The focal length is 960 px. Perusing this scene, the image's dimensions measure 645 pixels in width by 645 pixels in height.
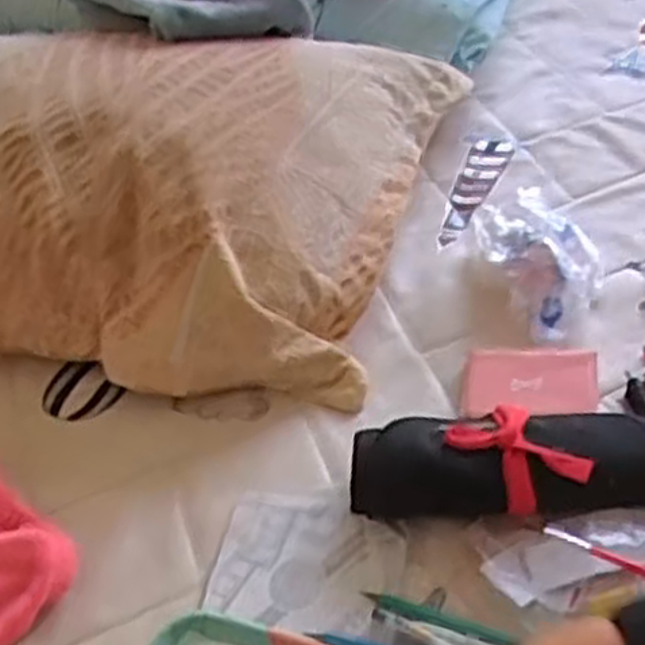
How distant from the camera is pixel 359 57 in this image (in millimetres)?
894

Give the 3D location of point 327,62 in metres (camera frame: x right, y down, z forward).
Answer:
(0.004, -0.242, 0.878)

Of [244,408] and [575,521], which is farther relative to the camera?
[244,408]

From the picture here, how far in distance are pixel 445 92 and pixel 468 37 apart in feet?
0.311

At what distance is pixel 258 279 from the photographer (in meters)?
0.734

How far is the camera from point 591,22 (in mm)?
1087

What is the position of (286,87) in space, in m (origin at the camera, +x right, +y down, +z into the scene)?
(-0.032, -0.208, 0.835)

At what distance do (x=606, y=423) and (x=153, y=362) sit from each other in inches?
13.52

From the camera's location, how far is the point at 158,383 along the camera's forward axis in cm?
76.7

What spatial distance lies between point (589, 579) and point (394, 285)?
0.308 m

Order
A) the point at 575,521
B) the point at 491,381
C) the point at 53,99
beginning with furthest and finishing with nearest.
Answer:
the point at 53,99, the point at 491,381, the point at 575,521

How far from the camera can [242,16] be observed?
0.886 m

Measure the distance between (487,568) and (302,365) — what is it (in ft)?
0.686

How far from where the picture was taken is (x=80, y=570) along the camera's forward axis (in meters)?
0.700

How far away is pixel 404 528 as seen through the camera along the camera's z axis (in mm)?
653

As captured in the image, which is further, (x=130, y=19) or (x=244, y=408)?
(x=130, y=19)

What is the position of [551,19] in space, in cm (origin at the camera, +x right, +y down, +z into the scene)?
(28.4, -37.7, 114.3)

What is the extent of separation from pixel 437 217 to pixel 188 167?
0.840 feet

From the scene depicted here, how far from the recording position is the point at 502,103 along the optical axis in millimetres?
997

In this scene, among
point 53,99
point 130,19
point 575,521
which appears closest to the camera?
point 575,521

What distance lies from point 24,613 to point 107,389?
187mm

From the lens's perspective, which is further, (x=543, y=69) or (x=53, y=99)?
(x=543, y=69)

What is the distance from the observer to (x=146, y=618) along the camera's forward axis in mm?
660
